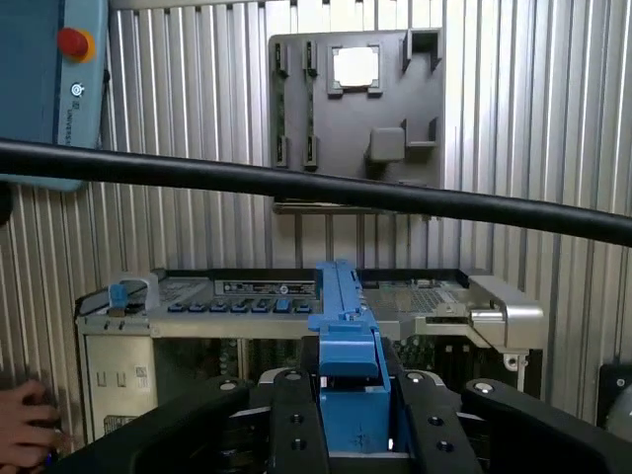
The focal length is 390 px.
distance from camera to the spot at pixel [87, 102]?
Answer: ~18.2 inches
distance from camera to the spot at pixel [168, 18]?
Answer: ~18.9 inches
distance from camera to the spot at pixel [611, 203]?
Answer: ~18.2 inches
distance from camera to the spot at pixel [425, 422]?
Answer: ~3.4 inches
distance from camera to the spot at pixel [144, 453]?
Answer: ~3.0 inches
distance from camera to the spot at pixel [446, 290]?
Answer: ~16.8 inches
